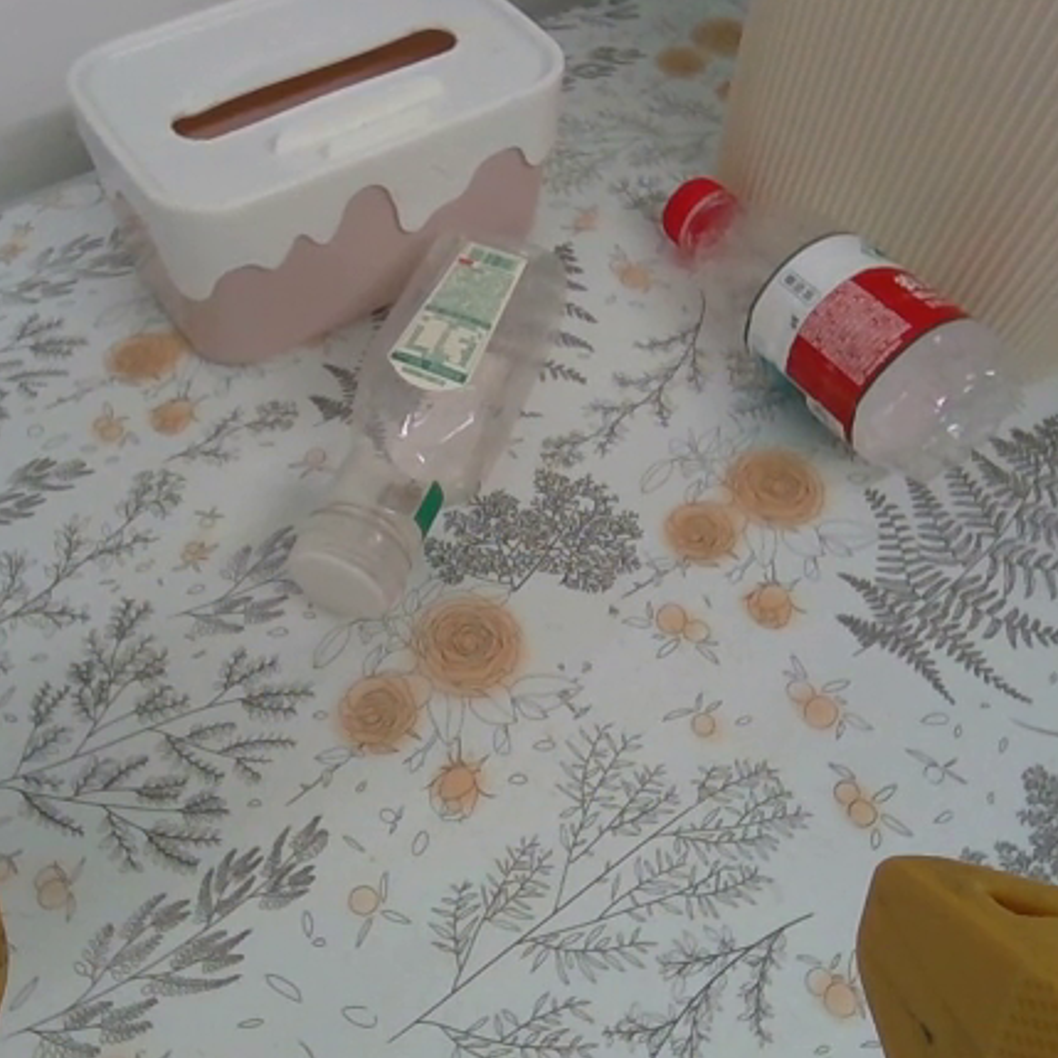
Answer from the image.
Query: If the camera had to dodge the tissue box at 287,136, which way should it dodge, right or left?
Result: Right
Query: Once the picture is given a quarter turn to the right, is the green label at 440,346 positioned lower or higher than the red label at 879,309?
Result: Higher
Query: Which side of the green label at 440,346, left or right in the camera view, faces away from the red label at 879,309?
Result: Left
